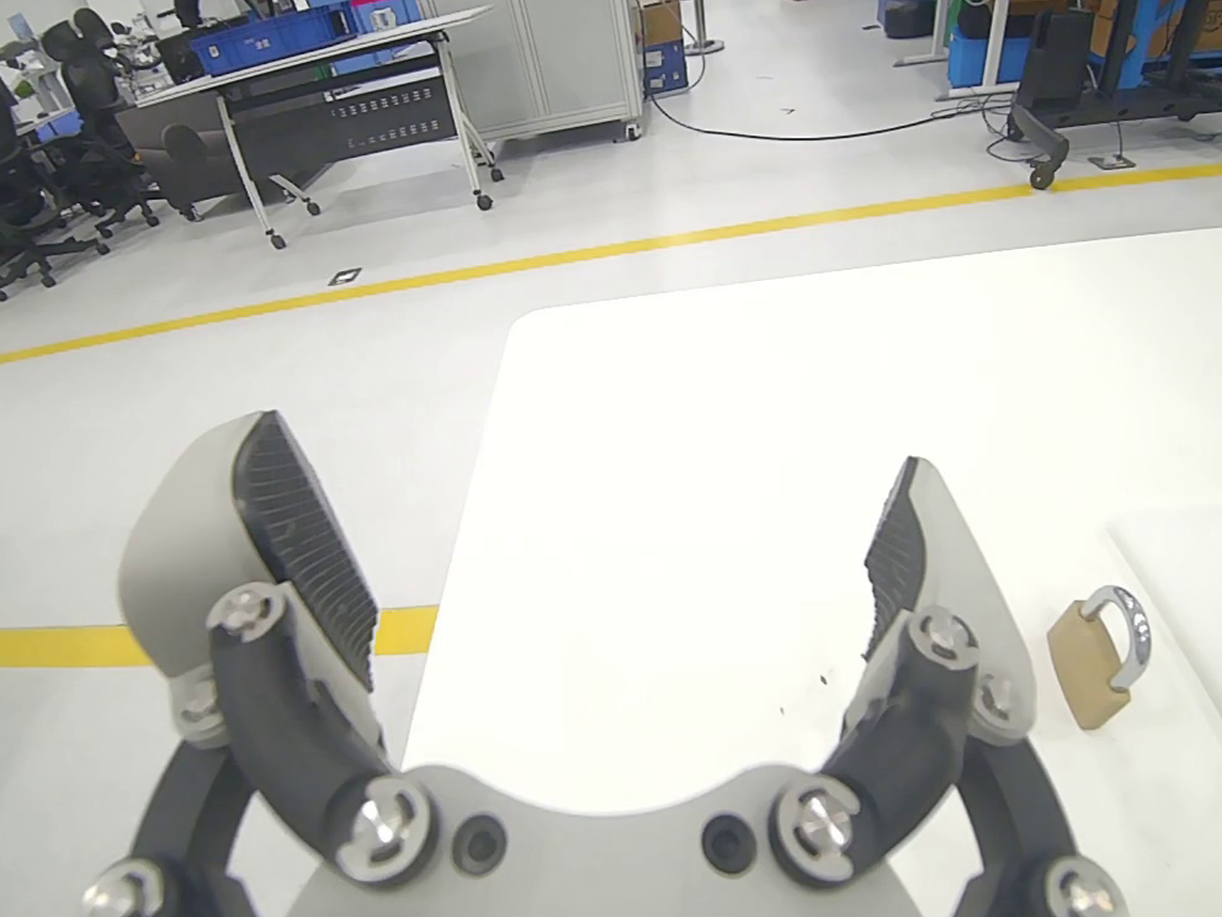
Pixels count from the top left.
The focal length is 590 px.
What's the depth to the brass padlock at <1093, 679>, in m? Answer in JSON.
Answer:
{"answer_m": 0.236}
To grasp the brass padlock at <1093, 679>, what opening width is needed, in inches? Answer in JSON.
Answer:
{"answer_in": 1.6}
